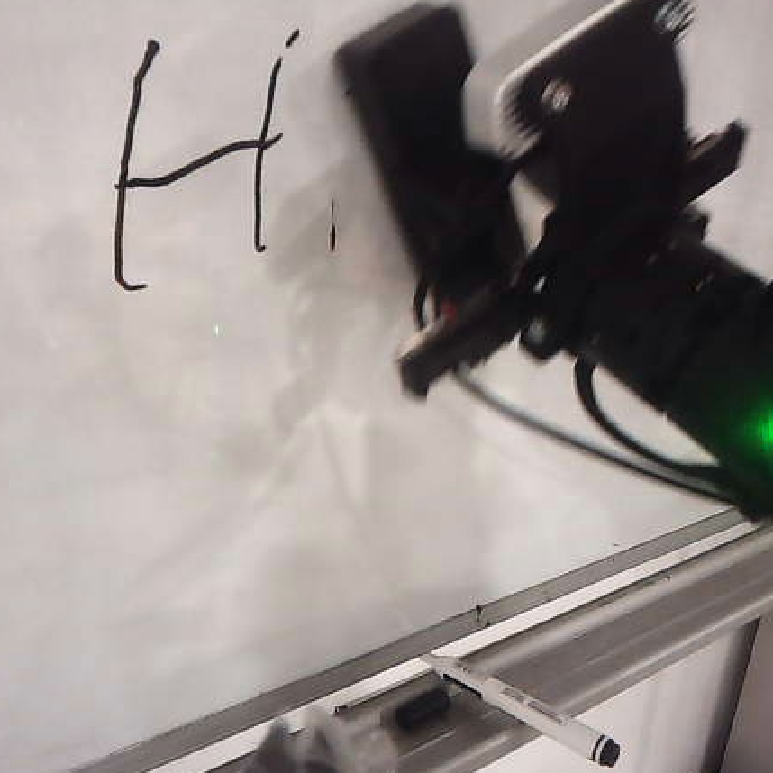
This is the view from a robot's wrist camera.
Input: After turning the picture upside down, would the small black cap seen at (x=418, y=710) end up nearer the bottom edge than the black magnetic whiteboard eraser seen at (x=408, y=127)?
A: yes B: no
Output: B
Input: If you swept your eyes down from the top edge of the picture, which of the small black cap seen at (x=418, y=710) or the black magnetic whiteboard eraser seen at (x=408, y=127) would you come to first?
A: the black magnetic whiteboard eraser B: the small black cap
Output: A
